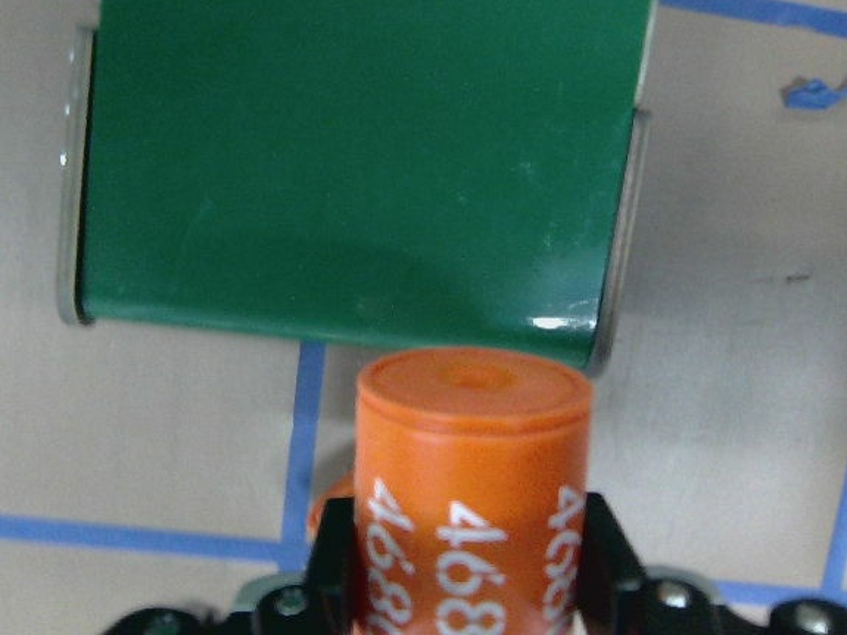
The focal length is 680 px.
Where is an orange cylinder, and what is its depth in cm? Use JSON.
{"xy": [473, 435], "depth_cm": 12.0}
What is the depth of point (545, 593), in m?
0.13
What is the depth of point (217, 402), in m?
0.27
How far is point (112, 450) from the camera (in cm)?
26.7
